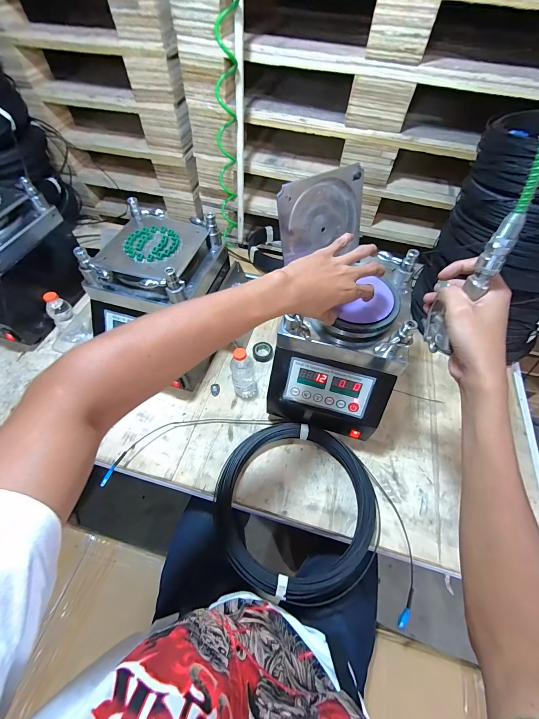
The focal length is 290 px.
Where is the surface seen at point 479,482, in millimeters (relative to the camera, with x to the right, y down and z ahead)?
(212, 124, 293)

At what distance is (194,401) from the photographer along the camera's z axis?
68.4 cm

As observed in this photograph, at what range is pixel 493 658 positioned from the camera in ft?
0.851

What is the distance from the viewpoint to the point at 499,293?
308mm

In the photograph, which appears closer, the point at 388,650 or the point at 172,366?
the point at 172,366

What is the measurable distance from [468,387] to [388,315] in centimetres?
20.4

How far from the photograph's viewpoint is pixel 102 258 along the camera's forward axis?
0.550 meters

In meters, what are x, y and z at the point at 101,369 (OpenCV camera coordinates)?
(-0.133, 0.008, 0.230)

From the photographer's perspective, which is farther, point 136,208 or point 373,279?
point 136,208

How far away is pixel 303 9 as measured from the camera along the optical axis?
2.838 ft

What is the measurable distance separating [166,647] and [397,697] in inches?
22.50

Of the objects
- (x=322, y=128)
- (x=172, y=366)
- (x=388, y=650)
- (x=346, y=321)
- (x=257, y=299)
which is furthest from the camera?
(x=322, y=128)

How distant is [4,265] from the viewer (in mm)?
633

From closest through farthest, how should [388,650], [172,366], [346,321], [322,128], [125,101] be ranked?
[172,366] → [346,321] → [388,650] → [322,128] → [125,101]

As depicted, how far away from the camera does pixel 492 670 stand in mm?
256

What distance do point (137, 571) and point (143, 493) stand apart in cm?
77.8

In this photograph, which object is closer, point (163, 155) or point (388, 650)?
point (388, 650)

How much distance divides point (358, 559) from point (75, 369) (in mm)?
531

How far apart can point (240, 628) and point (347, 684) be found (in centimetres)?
24.7

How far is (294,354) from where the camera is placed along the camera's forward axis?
53.6 centimetres

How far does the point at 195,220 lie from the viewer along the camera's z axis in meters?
0.618

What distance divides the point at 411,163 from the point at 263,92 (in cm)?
51.0

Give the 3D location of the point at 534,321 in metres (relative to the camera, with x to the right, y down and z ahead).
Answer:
(0.584, -0.084, 0.640)
